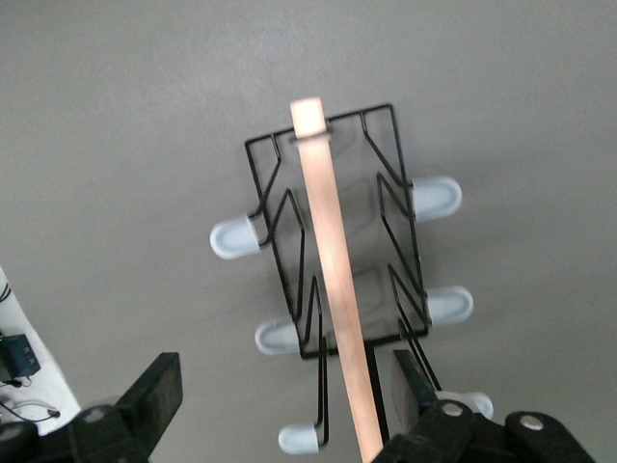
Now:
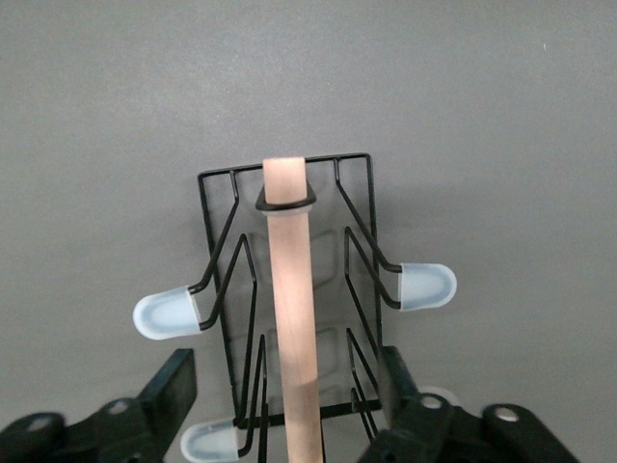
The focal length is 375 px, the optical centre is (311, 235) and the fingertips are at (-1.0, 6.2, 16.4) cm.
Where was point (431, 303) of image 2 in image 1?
[441, 212]
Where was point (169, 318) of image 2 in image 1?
[236, 241]
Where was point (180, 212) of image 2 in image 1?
[234, 177]
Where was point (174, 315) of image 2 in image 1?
[239, 238]
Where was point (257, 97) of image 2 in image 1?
[287, 67]
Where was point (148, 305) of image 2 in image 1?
[220, 232]
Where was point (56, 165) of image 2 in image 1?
[131, 149]
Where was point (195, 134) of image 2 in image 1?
[238, 107]
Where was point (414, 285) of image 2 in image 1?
[425, 198]
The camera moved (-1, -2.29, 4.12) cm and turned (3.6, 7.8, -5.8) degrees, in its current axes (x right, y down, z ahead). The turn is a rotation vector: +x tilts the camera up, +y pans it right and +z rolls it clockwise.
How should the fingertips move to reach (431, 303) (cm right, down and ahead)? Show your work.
In image 1: (441, 212)
Lens distortion: small
Without the rotation = (441, 212) rotated by (-3.6, -7.8, 5.8) degrees = (386, 246)
Parallax in y = 246 - 303 = -57 px
Pixels from centre = 246 - 235 = 11 px
Depth = (focal length * move down - pixels from centre * move ahead) / parallax = (375 * (-2.29) - 11 * 4.12) / (-57) = (-858.75 - 45.32) / (-57) = -904.07 / (-57) = 15.9 cm
Right of the camera = (x - centre x) * depth / focal length = (431 - 311) * 15.9 / 375 = 5.1 cm
Down from the camera = (y - centre y) * depth / focal length = (303 - 235) * 15.9 / 375 = 2.9 cm
Offset = (right, down, depth) - fingertips = (5.1, 2.9, 15.9) - (-1.0, 6.2, 16.4) = (6.1, -3.3, -0.5) cm
Is that point where the fingertips would close? no
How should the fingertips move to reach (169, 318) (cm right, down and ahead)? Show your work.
In image 1: (236, 241)
Lens distortion: small
Without the rotation = (236, 241) rotated by (-3.6, -7.8, 5.8) degrees = (179, 255)
Parallax in y = 255 - 318 = -63 px
Pixels from centre = 255 - 235 = 20 px
Depth = (focal length * move down - pixels from centre * move ahead) / parallax = (375 * (-2.29) - 20 * 4.12) / (-63) = (-858.75 - 82.4) / (-63) = -941.15 / (-63) = 14.9 cm
Right of the camera = (x - centre x) * depth / focal length = (169 - 311) * 14.9 / 375 = -5.6 cm
Down from the camera = (y - centre y) * depth / focal length = (318 - 235) * 14.9 / 375 = 3.3 cm
Offset = (right, down, depth) - fingertips = (-5.6, 3.3, 14.9) - (-1.0, 6.2, 16.4) = (-4.6, -2.9, -1.5) cm
Is that point where the fingertips would close? no
